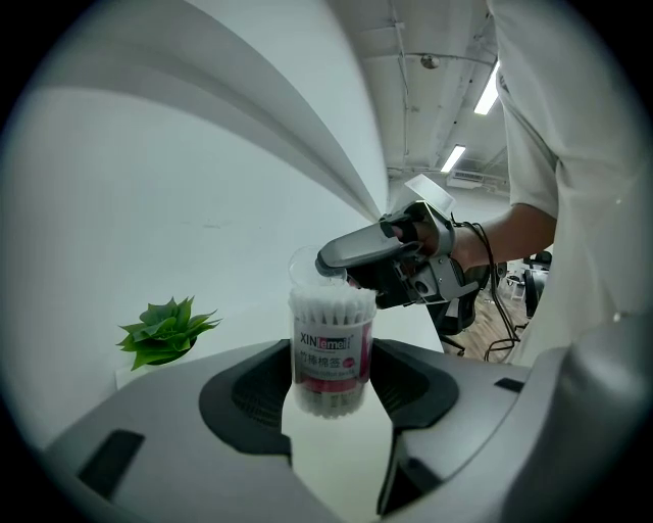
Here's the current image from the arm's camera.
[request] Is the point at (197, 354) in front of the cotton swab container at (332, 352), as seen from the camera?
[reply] No.
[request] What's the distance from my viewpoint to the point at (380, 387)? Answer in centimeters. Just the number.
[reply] 7.3
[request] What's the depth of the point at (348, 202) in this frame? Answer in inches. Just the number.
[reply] 55.5
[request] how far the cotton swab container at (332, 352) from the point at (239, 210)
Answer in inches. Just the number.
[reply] 19.5
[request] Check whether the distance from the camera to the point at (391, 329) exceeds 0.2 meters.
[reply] Yes.
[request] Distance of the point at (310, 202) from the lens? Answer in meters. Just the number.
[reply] 0.803
